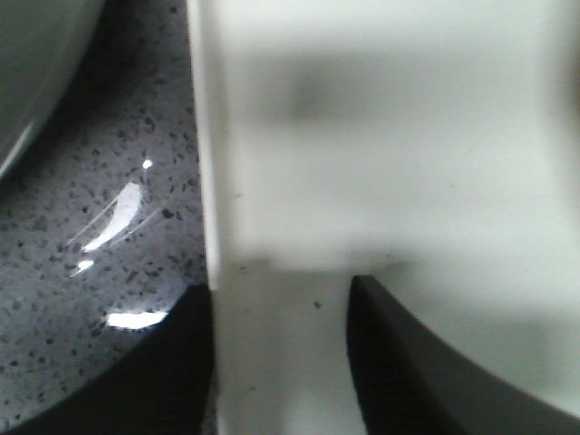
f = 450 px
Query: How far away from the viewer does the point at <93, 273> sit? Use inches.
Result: The point at <93, 273> sits about 5.1 inches away.
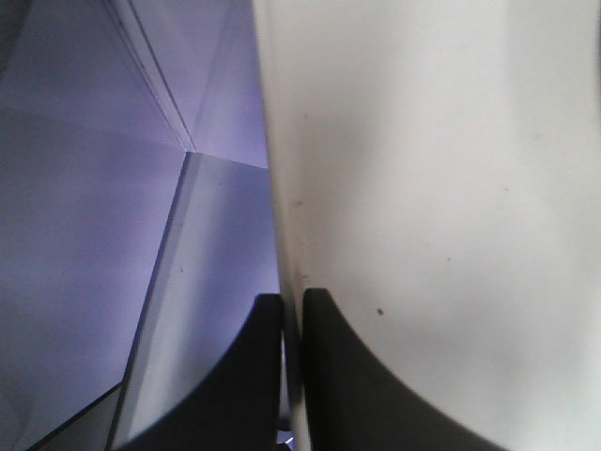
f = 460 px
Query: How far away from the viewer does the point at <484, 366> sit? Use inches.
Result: The point at <484, 366> sits about 5.7 inches away.
